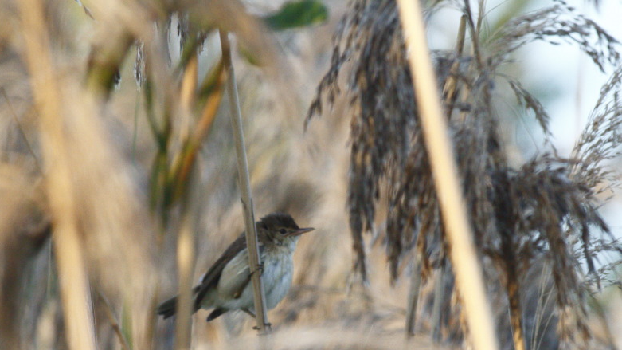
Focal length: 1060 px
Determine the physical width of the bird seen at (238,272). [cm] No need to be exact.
approx. 5 centimeters
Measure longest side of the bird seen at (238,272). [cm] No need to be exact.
approx. 12 centimeters
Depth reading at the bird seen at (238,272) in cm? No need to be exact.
approx. 75 centimeters
